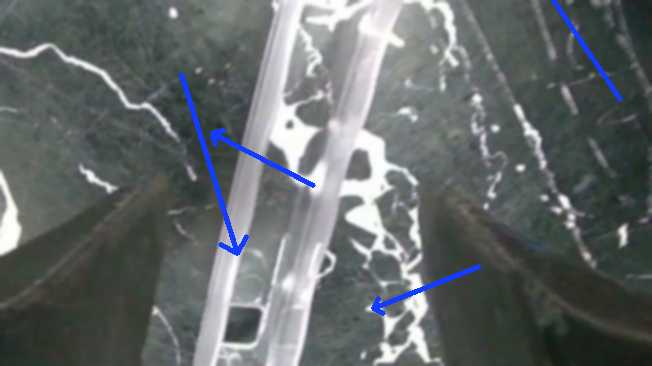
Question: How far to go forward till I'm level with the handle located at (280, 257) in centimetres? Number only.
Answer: 0.6

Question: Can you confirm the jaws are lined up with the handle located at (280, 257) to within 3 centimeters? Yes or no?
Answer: No

